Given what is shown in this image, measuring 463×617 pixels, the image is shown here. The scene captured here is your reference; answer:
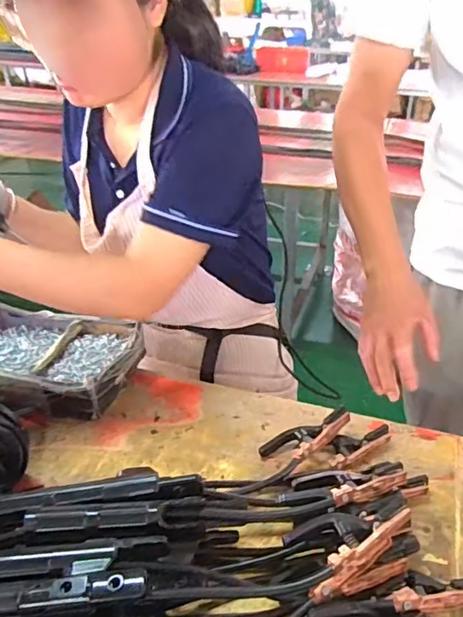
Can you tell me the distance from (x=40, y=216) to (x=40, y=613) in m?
0.635

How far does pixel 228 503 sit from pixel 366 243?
42.0cm

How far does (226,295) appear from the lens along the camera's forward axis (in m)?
0.813

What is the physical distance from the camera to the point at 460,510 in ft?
1.749

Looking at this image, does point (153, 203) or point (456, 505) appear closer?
point (456, 505)

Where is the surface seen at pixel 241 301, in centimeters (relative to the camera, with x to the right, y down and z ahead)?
(2.0, -0.6, 83.4)

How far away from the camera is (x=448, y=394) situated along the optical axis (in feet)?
3.096

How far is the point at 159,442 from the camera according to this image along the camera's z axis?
2.150 feet

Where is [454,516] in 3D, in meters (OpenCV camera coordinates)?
(0.245, 0.229, 0.528)

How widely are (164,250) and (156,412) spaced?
215 millimetres

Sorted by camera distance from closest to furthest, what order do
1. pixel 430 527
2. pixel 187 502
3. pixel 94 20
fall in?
pixel 187 502 < pixel 430 527 < pixel 94 20

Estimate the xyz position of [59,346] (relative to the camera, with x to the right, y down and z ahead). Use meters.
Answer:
(-0.242, 0.060, 0.777)

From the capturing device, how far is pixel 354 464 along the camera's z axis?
0.598 meters

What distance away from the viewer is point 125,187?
0.797 meters

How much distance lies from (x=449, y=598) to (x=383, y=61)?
688 mm

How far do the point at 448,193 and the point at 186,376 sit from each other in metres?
0.486

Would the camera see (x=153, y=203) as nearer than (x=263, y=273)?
Yes

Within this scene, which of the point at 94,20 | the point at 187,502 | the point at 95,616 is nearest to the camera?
the point at 95,616

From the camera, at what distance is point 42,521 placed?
458 mm

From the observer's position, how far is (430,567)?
474 millimetres

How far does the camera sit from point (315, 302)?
2.638 m

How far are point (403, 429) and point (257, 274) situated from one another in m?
0.341

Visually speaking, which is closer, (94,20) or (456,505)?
(456,505)
